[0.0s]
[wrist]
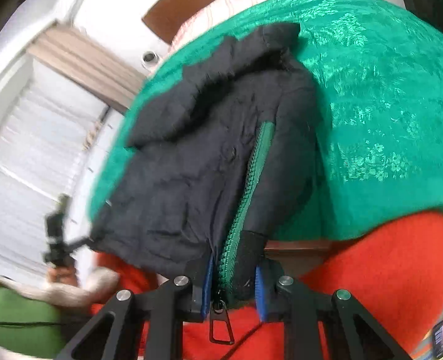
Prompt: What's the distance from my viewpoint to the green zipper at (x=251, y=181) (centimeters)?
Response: 12.8 centimeters

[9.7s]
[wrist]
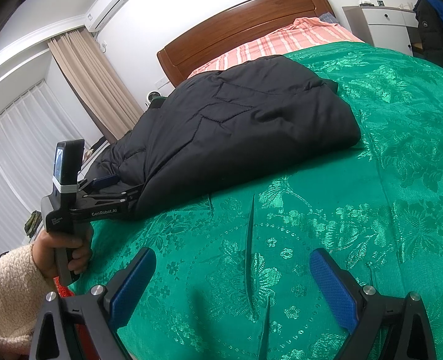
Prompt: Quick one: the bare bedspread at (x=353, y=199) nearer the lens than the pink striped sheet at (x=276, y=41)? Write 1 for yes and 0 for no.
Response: 1

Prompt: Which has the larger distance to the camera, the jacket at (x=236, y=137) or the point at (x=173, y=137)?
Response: The point at (x=173, y=137)

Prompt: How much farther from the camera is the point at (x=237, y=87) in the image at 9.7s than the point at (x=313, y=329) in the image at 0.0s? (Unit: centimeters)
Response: 17.1 centimeters

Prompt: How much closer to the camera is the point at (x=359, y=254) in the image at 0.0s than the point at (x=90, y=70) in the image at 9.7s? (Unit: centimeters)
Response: 160.8 centimeters

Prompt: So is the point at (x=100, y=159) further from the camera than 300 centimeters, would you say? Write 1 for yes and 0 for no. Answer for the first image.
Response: 0

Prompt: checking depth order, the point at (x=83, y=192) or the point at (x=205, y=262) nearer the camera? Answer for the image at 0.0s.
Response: The point at (x=205, y=262)

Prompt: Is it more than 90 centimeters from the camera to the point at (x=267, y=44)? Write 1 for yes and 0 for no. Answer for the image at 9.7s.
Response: 1

